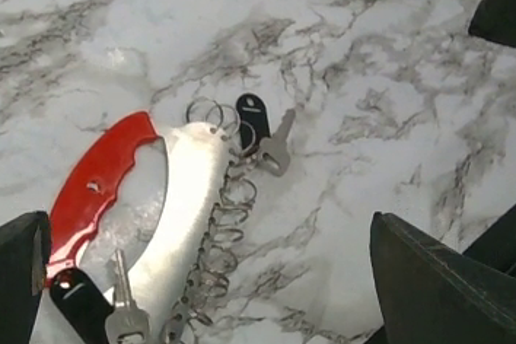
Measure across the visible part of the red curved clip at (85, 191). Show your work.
Physical size ≈ 2.7 cm
Edge pixels: (67, 180), (109, 206)
Size in pixels = √((109 − 67)² + (206 − 180)²) = 49 px
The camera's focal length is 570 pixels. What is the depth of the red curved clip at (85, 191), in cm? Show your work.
Distance = focal length × physical size / size in pixels = 570 × 2.7 / 49 = 31.4 cm
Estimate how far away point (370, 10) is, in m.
0.463
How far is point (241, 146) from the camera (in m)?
0.368
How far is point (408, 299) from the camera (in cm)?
12.0
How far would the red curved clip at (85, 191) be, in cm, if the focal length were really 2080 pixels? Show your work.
Distance = focal length × physical size / size in pixels = 2080 × 2.7 / 49 = 114.6 cm
